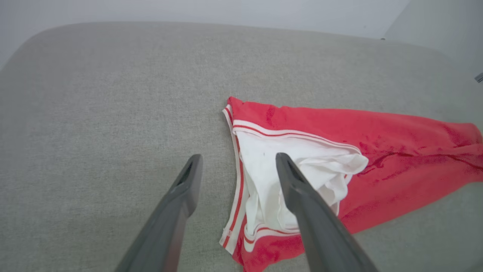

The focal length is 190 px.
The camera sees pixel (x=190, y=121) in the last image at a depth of 238 millimeters.
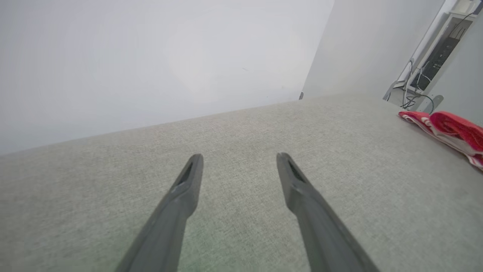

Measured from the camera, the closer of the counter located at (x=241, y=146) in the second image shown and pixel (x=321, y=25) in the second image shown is the counter located at (x=241, y=146) in the second image shown.
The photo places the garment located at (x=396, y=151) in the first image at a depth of 247 millimeters.
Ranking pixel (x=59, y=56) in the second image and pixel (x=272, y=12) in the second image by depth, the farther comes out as pixel (x=272, y=12) in the second image.
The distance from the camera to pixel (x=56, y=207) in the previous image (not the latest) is 175 millimeters.
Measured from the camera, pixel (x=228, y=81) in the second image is 493 millimeters away.
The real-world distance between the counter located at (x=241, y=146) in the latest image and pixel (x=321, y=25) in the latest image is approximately 535 millimeters.
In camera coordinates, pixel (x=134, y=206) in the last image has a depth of 157 millimeters.
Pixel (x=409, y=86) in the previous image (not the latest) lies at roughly 343 millimeters from the camera.
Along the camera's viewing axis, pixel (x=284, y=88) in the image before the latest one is 289 millimeters out.
